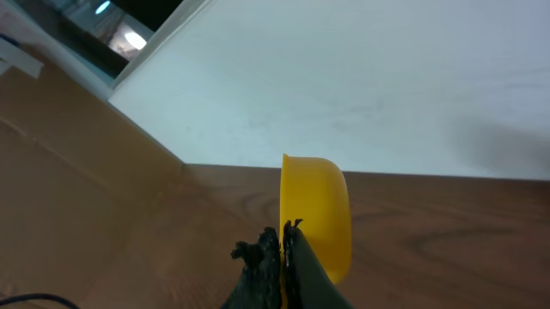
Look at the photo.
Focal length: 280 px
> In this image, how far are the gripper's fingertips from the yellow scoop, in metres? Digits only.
0.032
